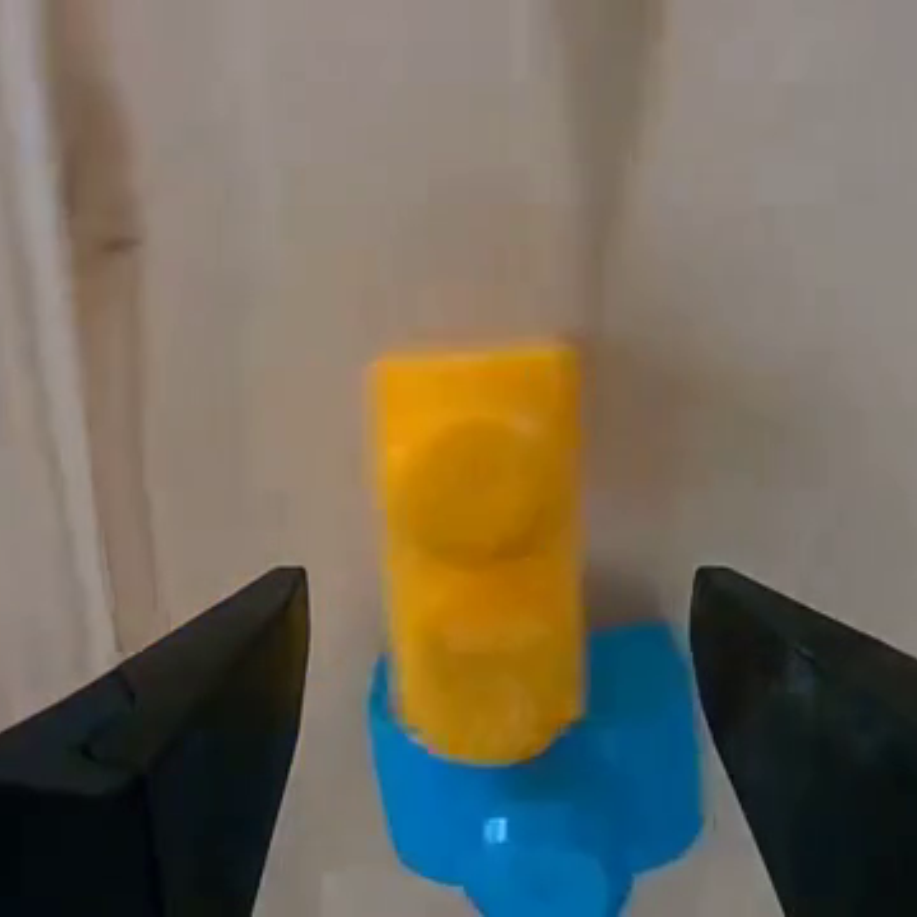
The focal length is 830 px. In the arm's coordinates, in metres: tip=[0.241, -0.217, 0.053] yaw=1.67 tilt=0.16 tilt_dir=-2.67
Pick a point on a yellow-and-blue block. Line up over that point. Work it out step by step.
Yellow-and-blue block: pixel (492, 599)
Spot straight below the gripper: (506, 566)
Offset right in the picture ≈ -0.003 m
Offset up in the picture ≈ -0.006 m
Picture right, in the arm's axes = (cos(yaw), sin(yaw)) = (cos(1.67), sin(1.67)) = (-0.099, 0.995)
Picture up, in the arm's axes = (-sin(yaw), cos(yaw)) = (-0.995, -0.099)
Move = offset right · picture right + offset up · picture up = -0.003 · (-0.099, 0.995) + (-0.006) · (-0.995, -0.099) = (0.006, -0.002) m
Target = tip + move = (0.241, -0.217) + (0.006, -0.002) = (0.247, -0.219) m
Length of the move = √(0.006² + (-0.002)²) = 0.006 m
Already lined up (within 0.02 m)? 0.006 < 0.02, so yes
